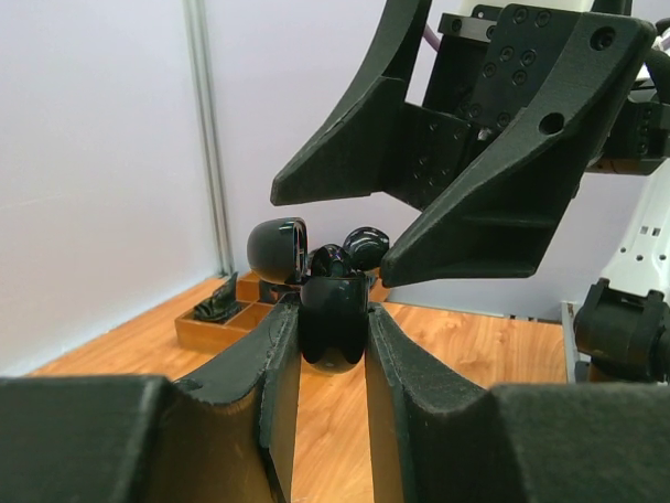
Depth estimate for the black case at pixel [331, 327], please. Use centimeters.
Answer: 11.9 centimeters
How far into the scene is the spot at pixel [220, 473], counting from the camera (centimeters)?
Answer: 5.6 centimeters
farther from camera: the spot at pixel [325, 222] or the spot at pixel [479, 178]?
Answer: The spot at pixel [325, 222]
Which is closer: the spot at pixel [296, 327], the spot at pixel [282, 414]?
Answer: The spot at pixel [282, 414]
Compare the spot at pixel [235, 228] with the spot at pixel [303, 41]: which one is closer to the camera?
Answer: The spot at pixel [303, 41]
